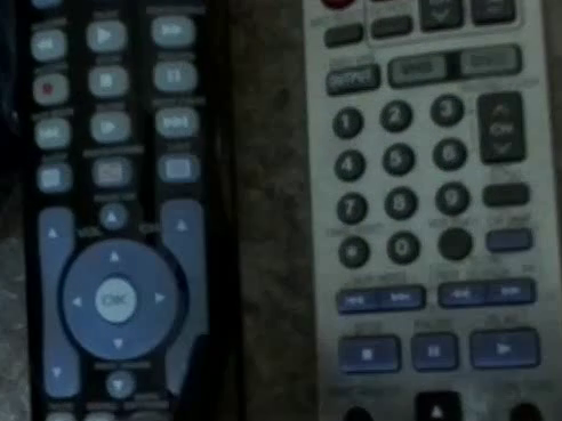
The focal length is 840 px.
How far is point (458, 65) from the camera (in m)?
0.177
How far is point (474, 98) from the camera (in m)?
0.176
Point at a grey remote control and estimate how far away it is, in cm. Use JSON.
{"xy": [446, 402], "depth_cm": 17.6}
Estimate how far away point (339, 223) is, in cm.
18.3
